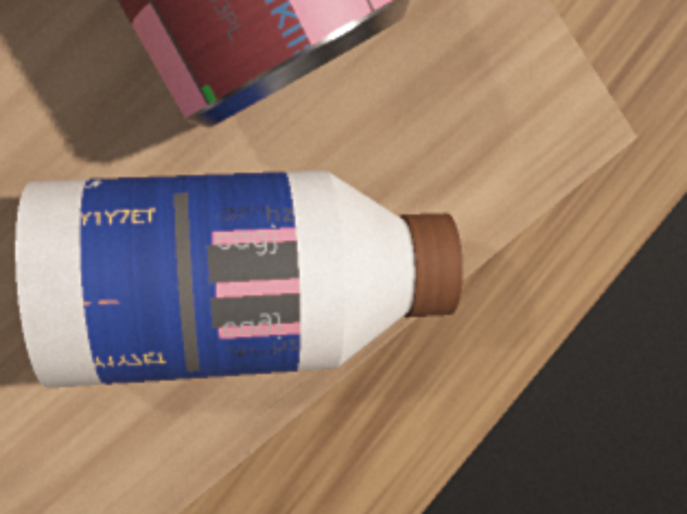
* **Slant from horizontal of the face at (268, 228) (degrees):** 35
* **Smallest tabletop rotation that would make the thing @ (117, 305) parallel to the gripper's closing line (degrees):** 3
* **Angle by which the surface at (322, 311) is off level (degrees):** 10
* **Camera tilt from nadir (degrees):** 14
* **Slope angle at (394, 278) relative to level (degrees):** 34
